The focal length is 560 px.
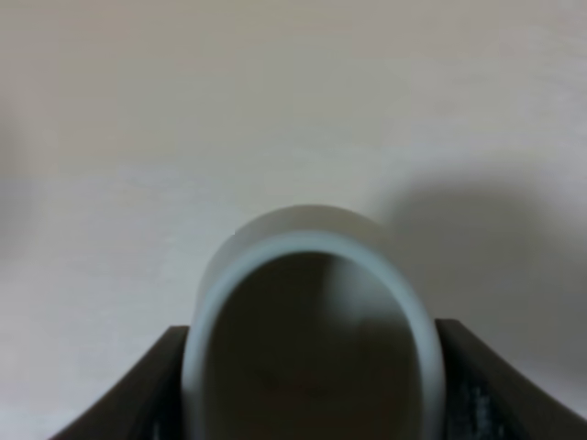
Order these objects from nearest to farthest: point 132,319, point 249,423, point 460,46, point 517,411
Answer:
1. point 517,411
2. point 249,423
3. point 460,46
4. point 132,319

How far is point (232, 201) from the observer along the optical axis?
19.2 cm

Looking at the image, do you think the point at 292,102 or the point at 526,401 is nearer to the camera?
the point at 526,401

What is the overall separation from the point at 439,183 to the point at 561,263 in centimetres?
5.1

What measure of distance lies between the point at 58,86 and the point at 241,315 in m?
0.107

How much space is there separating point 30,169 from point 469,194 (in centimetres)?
14.9

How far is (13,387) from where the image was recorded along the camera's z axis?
0.221m

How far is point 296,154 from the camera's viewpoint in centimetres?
18.6

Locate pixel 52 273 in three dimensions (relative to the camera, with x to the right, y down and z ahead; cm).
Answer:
(-8.8, 1.9, 20.5)

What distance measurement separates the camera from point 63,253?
0.202m

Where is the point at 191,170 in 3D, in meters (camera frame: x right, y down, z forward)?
(-0.035, -0.017, 0.190)

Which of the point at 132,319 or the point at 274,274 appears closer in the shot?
the point at 274,274

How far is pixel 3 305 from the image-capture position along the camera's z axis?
21.0 centimetres

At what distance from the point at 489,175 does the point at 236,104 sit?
0.086 meters

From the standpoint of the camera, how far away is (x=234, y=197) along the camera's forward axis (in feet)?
0.629

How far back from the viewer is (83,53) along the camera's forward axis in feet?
0.589

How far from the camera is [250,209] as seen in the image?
0.193 metres
